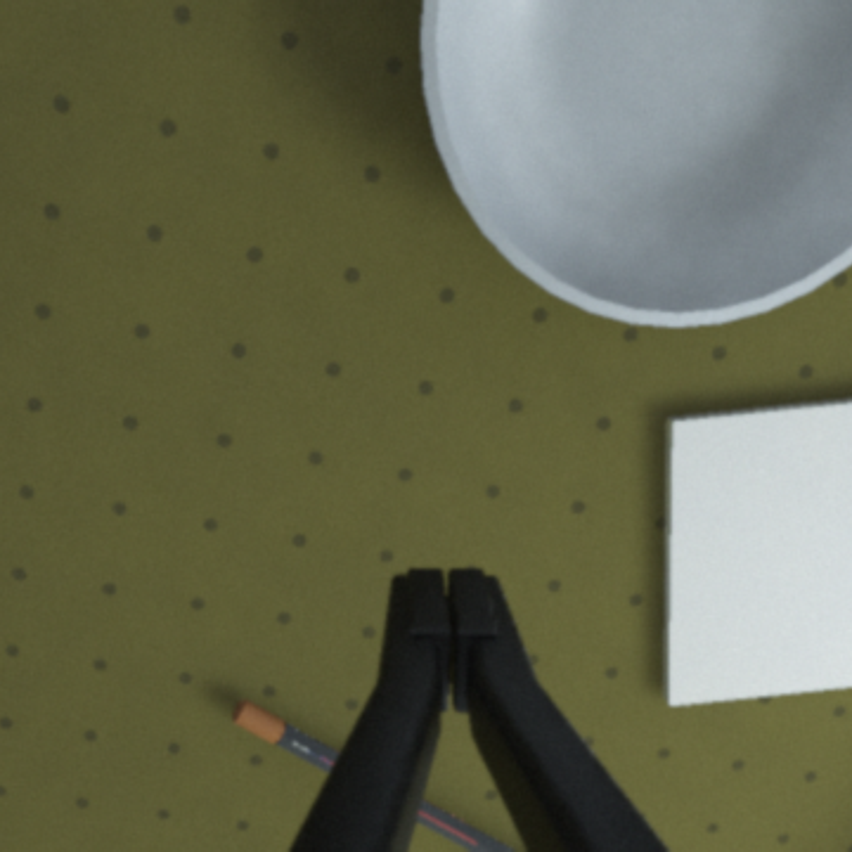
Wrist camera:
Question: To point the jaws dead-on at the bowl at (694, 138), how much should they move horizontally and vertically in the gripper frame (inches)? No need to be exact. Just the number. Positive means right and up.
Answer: 2, 3

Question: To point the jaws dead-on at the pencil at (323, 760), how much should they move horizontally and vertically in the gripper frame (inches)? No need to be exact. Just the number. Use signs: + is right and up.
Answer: -1, -3

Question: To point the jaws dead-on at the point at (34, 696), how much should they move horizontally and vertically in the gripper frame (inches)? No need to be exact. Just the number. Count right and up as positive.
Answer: -4, -3

